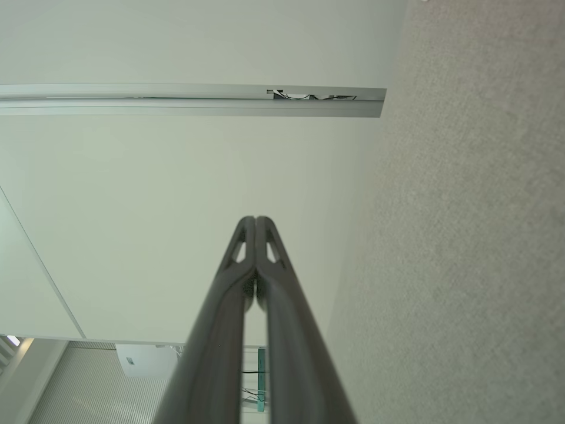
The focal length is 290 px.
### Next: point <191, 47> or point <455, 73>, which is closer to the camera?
Point <455, 73>.

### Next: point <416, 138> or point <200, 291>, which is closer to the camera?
Point <416, 138>.

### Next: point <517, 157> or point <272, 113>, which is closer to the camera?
Point <517, 157>.

